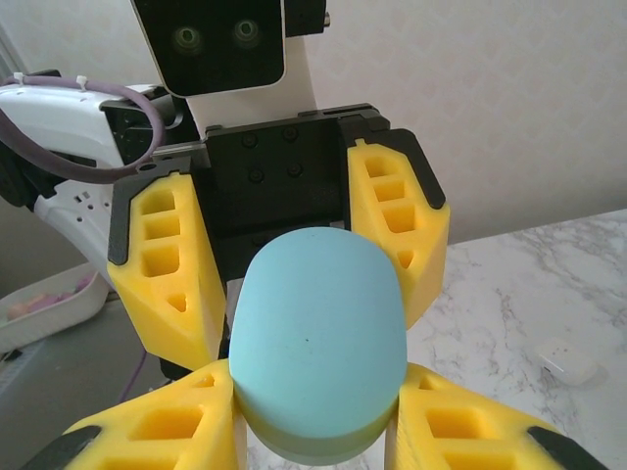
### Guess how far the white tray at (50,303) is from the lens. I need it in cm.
78.3 cm

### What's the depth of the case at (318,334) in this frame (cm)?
8.9 cm

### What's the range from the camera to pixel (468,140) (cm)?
66.7 cm

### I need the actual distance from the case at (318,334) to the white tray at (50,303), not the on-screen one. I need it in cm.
89.2 cm

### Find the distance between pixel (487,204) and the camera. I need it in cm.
72.6 cm

